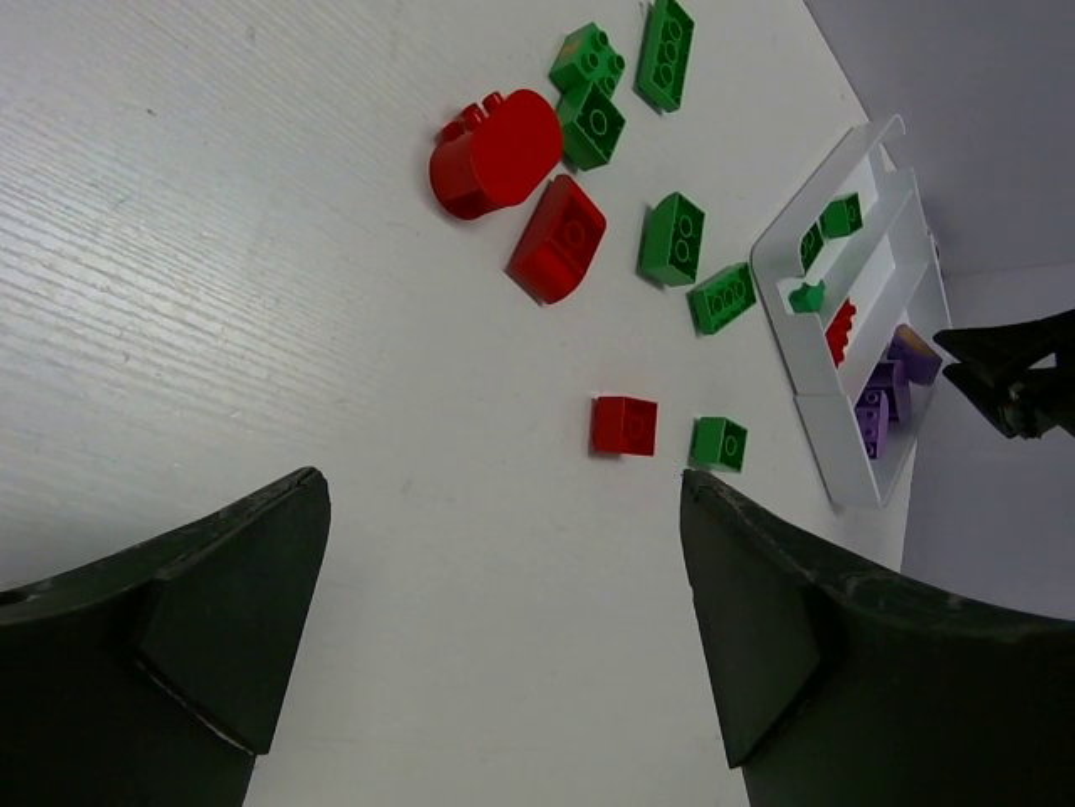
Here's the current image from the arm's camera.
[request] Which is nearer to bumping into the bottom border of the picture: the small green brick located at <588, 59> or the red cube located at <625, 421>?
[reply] the red cube
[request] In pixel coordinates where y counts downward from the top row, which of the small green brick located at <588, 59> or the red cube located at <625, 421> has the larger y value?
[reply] the red cube
